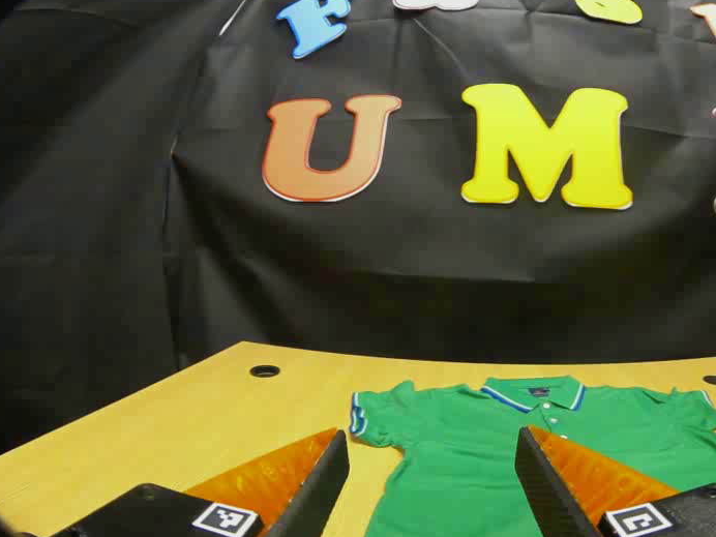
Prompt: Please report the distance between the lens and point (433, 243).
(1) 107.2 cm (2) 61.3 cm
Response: 2

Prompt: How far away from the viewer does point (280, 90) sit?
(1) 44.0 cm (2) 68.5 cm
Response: 2

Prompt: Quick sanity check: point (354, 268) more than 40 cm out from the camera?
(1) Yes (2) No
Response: 1

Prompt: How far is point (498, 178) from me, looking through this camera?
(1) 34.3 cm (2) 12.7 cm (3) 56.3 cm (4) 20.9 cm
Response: 3

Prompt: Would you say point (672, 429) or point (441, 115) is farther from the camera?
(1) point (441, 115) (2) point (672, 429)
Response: 1

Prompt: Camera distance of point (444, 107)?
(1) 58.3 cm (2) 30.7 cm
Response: 1

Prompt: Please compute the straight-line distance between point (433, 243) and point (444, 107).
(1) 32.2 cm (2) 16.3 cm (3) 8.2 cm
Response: 1

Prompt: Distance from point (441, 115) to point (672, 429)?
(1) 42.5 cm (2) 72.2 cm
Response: 2

